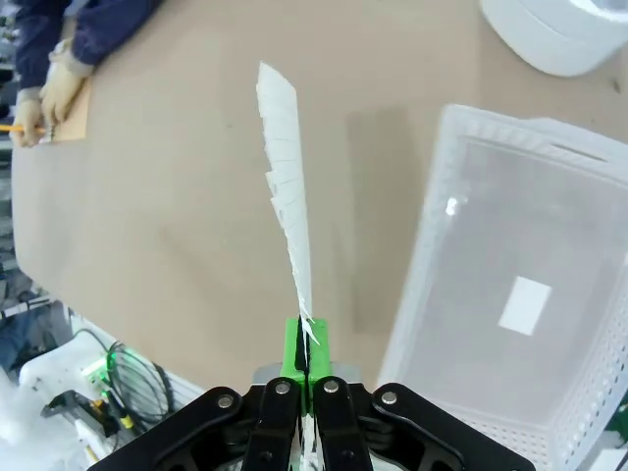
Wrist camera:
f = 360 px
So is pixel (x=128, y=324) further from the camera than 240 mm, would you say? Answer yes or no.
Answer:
Yes
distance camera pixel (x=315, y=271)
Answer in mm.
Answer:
About 365 mm
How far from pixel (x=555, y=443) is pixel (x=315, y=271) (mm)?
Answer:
About 319 mm
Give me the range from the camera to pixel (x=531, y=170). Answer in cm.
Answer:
About 26.0 cm
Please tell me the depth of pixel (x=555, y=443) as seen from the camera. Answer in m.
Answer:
About 0.264 m
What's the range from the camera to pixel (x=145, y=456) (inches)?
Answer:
About 2.7 in
